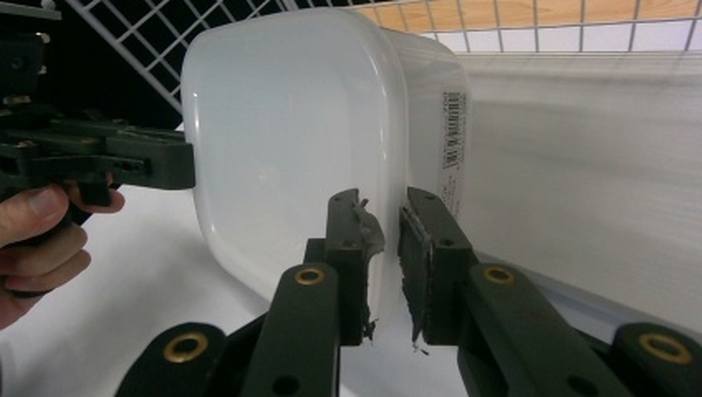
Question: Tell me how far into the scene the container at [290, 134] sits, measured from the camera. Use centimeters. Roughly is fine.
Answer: The camera sees the container at [290, 134] at a depth of 14 centimeters.

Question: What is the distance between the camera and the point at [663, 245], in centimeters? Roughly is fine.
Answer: Looking through the camera, the point at [663, 245] is about 15 centimeters away.

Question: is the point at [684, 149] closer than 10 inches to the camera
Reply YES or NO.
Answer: YES

